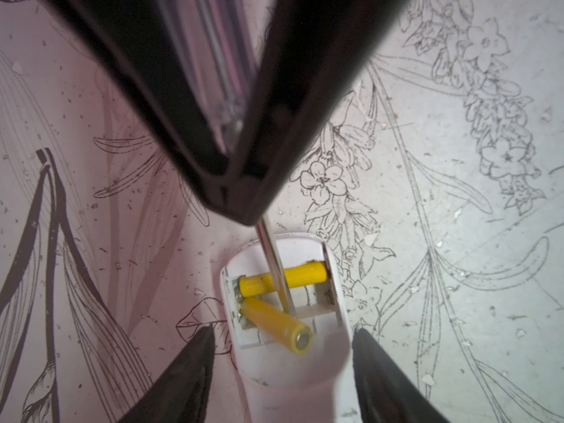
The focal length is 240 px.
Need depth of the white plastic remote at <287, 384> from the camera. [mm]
Maybe 103 millimetres.

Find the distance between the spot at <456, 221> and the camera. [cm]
11.5 centimetres.

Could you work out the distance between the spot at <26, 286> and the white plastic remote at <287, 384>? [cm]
Approximately 16.9 centimetres.

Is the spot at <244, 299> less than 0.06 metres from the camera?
nope

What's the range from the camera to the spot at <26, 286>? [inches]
It's 5.8 inches away.

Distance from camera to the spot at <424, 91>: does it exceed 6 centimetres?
yep

